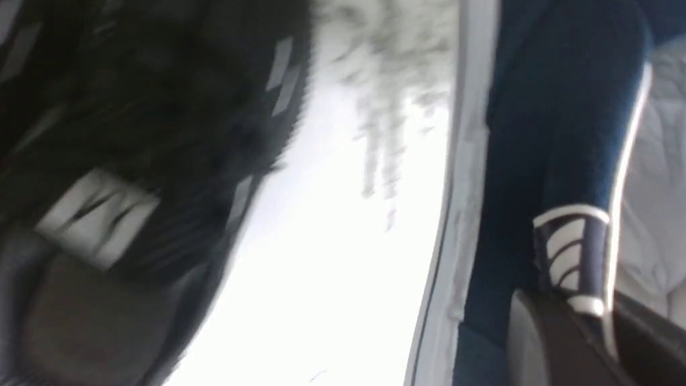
the camera and the spot at pixel (58, 25) more than 60 centimeters apart? Format: JSON
Answer:
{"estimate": false}
Looking at this photo, would you say the spot at pixel (361, 338) is nearer to the camera than the spot at pixel (148, 350)? Format: JSON
Answer:
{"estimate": false}
Give an estimate of the distance between the spot at pixel (361, 338) and the spot at pixel (58, 25). (Unit: cm) Format: JSON
Answer:
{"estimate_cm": 21.3}
